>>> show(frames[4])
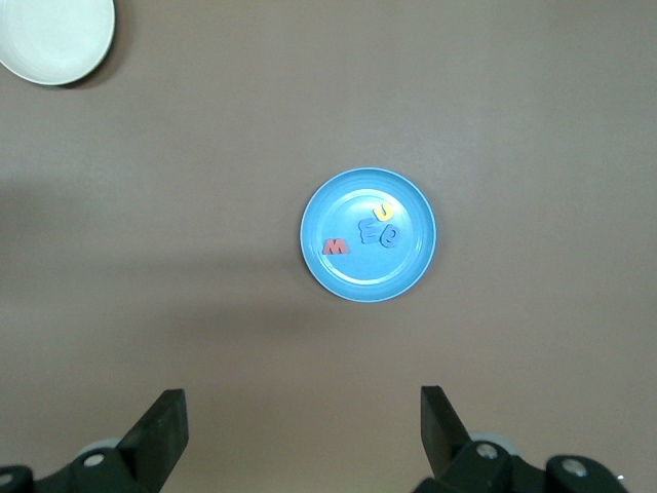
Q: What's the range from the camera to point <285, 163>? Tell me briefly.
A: Depth: 0.595 metres.
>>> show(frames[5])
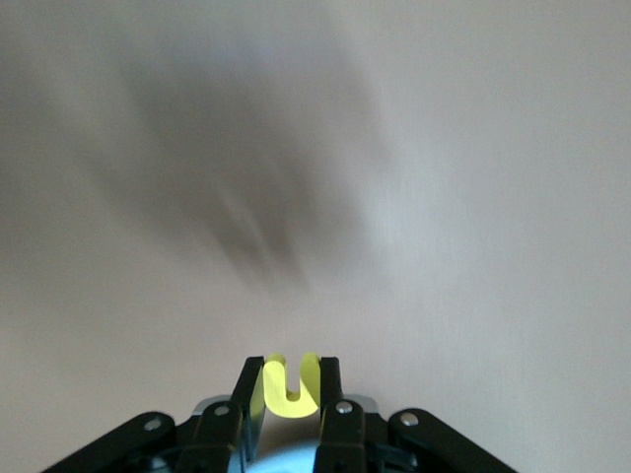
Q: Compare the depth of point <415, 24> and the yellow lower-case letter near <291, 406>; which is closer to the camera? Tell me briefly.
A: Should be the yellow lower-case letter near <291, 406>.
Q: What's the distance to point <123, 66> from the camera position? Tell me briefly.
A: Estimated at 0.212 metres.
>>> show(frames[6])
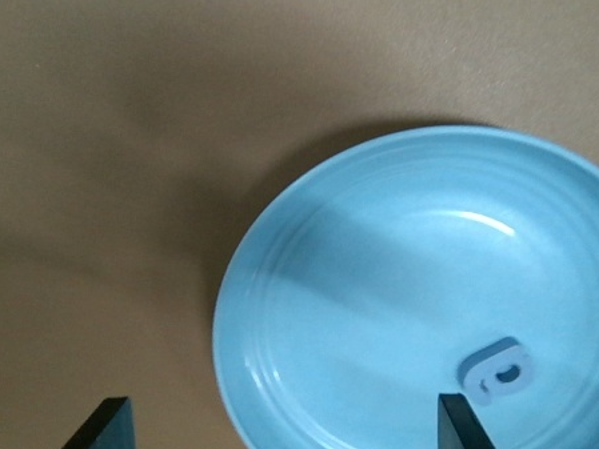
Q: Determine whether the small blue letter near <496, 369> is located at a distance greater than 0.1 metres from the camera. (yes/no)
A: Yes
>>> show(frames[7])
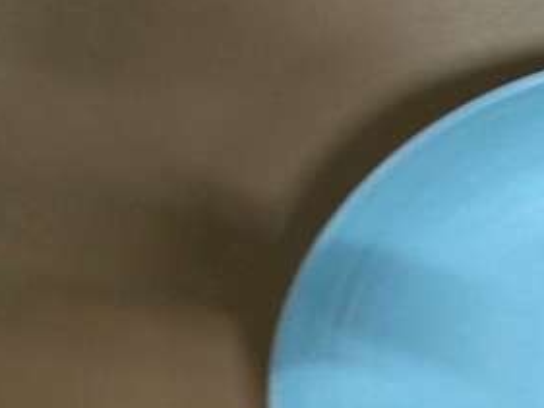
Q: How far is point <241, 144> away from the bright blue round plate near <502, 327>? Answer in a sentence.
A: That's roughly 0.092 metres.
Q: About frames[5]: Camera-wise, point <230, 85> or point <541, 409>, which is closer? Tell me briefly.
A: Looks like point <230, 85>.
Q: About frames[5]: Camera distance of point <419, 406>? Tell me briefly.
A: Maybe 0.259 metres.
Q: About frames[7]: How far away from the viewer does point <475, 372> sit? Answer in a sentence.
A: Point <475, 372> sits about 0.221 metres away.
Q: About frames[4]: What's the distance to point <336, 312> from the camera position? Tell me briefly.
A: About 0.618 metres from the camera.
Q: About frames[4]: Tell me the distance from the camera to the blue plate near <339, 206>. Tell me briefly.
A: 0.592 metres.
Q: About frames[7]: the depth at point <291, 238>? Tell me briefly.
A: Around 0.221 metres.
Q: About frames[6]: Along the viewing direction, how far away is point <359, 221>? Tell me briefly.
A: Looks like 0.221 metres.
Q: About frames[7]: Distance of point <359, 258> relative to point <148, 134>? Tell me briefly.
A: About 0.070 metres.
